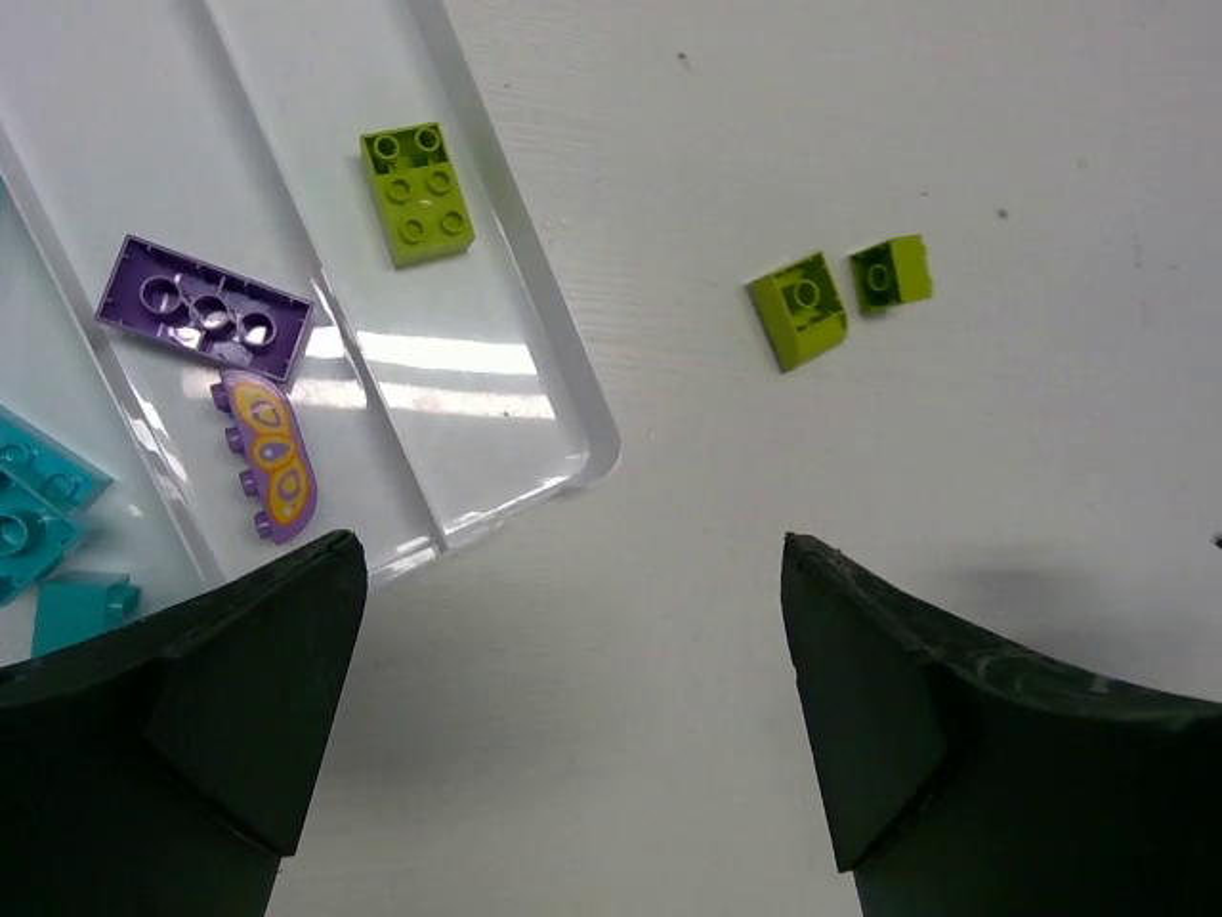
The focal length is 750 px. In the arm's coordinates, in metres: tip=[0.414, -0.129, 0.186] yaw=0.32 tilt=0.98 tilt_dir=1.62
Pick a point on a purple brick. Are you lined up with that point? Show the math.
Purple brick: pixel (167, 297)
Spot straight below the gripper: (433, 524)
Offset right in the image ≈ -0.097 m
Offset up in the image ≈ 0.082 m
Image right, in the arm's axes = (cos(yaw), sin(yaw)) = (cos(0.32), sin(0.32)) = (0.949, 0.315)
Image up, in the arm's axes = (-sin(yaw), cos(yaw)) = (-0.315, 0.949)
Move = offset right · image right + offset up · image up = -0.097 · (0.949, 0.315) + 0.082 · (-0.315, 0.949) = (-0.118, 0.047) m
Goal = tip + move = (0.414, -0.129) + (-0.118, 0.047) = (0.296, -0.082) m
Length of the move = √((-0.118)² + 0.047²) = 0.127 m
Lined up (within 0.02 m)? 0.127 ≥ 0.02, so no
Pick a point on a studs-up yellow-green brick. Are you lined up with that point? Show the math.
Studs-up yellow-green brick: pixel (409, 170)
Spot straight below the gripper: (433, 524)
Offset right in the image ≈ -0.015 m
Offset up in the image ≈ 0.137 m
Image right, in the arm's axes = (cos(yaw), sin(yaw)) = (cos(0.32), sin(0.32)) = (0.949, 0.315)
Image up, in the arm's axes = (-sin(yaw), cos(yaw)) = (-0.315, 0.949)
Move = offset right · image right + offset up · image up = -0.015 · (0.949, 0.315) + 0.137 · (-0.315, 0.949) = (-0.057, 0.125) m
Goal = tip + move = (0.414, -0.129) + (-0.057, 0.125) = (0.357, -0.004) m
Length of the move = √((-0.057)² + 0.125²) = 0.137 m
Lined up (within 0.02 m)? 0.137 ≥ 0.02, so no
